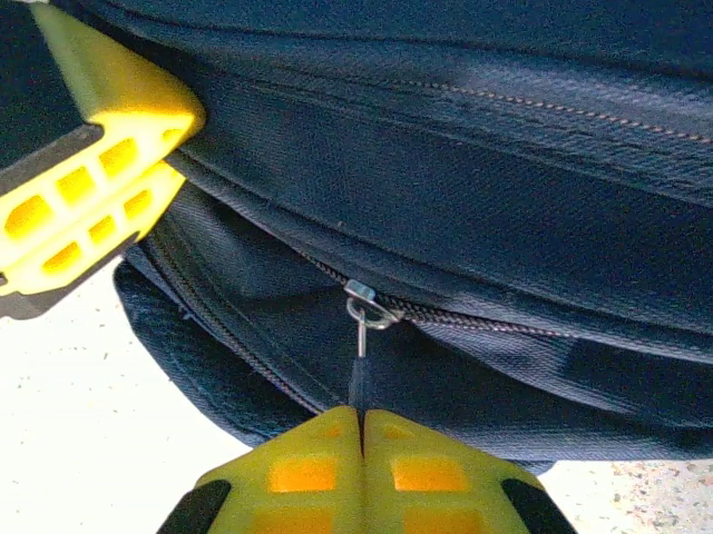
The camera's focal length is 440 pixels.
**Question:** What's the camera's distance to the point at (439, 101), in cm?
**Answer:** 7.8 centimeters

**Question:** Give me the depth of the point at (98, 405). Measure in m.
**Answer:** 0.202 meters

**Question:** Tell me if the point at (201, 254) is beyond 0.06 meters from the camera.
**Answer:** Yes

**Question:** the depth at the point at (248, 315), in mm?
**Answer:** 128 millimeters

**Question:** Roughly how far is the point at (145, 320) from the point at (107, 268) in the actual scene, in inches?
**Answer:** 2.7 inches

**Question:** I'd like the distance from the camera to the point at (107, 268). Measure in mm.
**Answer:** 200 millimeters

